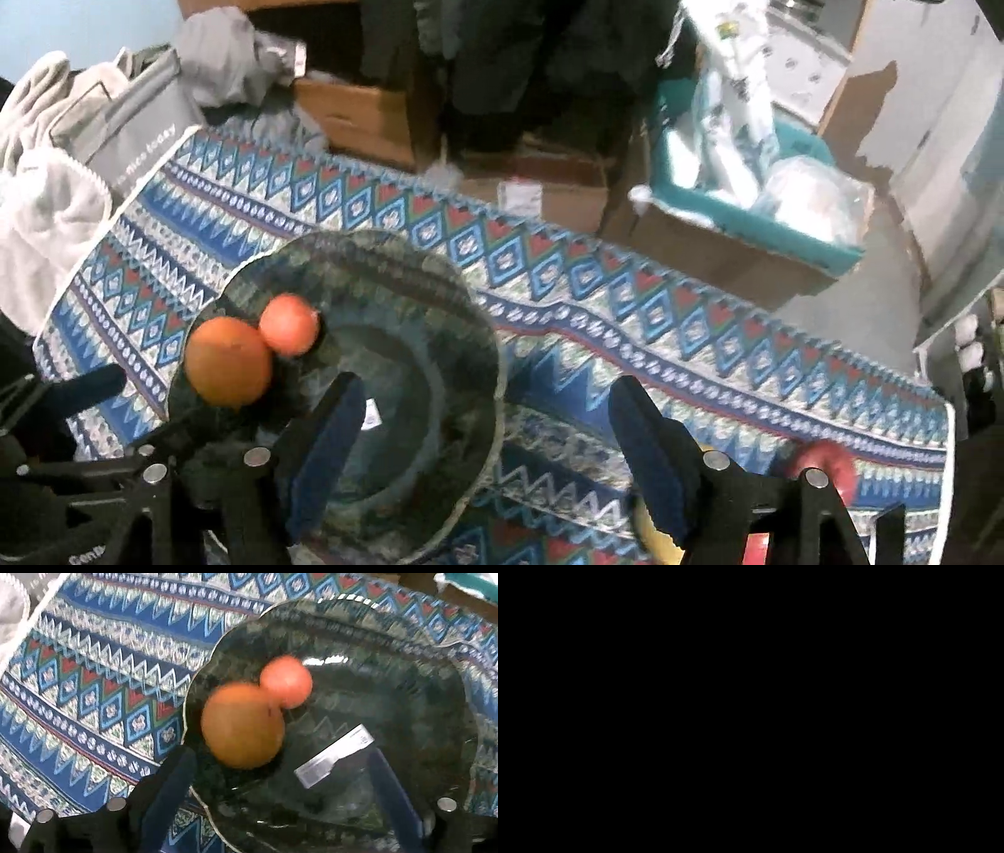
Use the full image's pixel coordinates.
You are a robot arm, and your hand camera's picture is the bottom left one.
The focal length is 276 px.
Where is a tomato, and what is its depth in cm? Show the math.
Location: (286, 682)
Edges: (268, 663), (306, 698)
Size in pixels = sqrt((306 - 268)^2 + (698 - 663)^2) = 52 px
Actual size: about 4.4 cm
Distance = focal length * actual size / size in pixels = 276 * 4.4 / 52 = 23.4 cm
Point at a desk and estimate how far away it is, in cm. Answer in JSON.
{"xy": [102, 649], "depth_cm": 26.8}
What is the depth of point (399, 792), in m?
0.08
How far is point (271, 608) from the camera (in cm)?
25.1
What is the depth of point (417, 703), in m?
0.24
